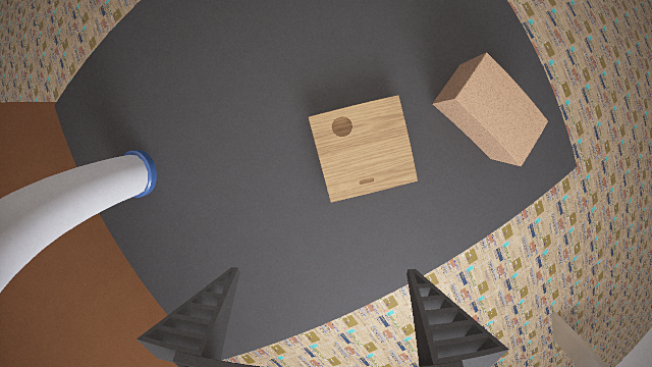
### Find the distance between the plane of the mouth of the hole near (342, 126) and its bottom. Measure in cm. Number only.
1.6

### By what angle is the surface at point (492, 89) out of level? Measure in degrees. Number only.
0

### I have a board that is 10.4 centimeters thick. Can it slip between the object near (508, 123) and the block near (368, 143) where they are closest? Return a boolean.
False

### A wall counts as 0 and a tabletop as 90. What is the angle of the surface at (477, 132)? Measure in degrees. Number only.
0

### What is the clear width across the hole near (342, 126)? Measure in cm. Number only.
3.0

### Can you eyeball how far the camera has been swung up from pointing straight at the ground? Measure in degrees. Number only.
12

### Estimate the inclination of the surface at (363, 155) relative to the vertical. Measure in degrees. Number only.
90

